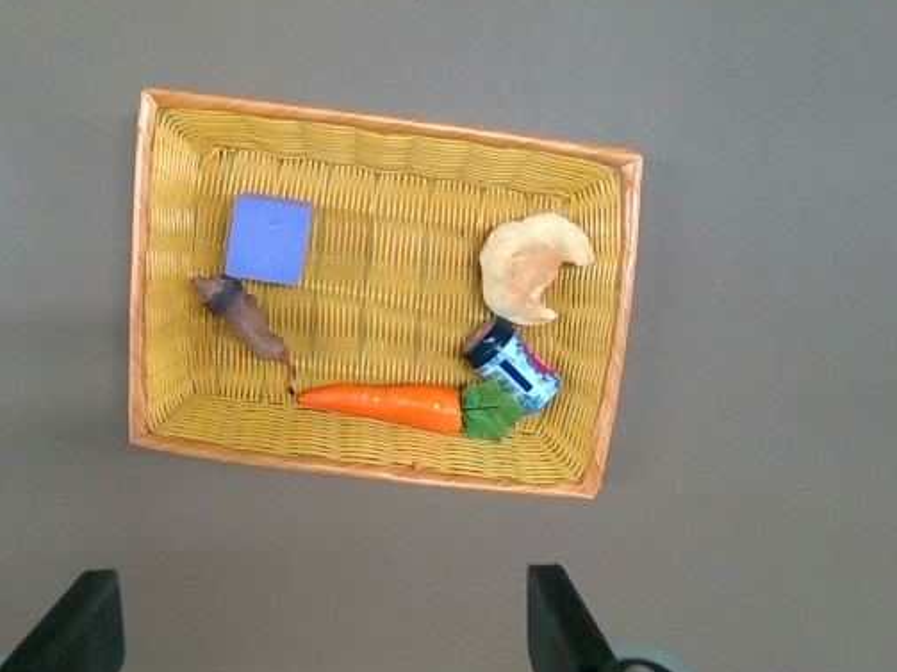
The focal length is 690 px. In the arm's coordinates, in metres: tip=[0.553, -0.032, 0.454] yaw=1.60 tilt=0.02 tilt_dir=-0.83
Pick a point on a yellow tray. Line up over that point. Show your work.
Yellow tray: at (610, 323)
Going straight down, the gripper lands at: (363, 329)
Offset right in the picture ≈ 0.201 m
Offset up in the picture ≈ 0.008 m
Picture right, in the arm's axes = (cos(yaw), sin(yaw)) = (cos(1.60), sin(1.60)) = (-0.029, 1.000)
Picture up, in the arm's axes = (-sin(yaw), cos(yaw)) = (-1.000, -0.029)
Move = offset right × picture right + offset up × picture up = 0.201 × (-0.029, 1.000) + 0.008 × (-1.000, -0.029) = (-0.014, 0.201) m
New position = tip + move = (0.553, -0.032) + (-0.014, 0.201) = (0.539, 0.169) m
Distance to move = √((-0.014)² + 0.201²) = 0.201 m
Already lined up (within 0.02 m)? 0.201 ≥ 0.02, so no
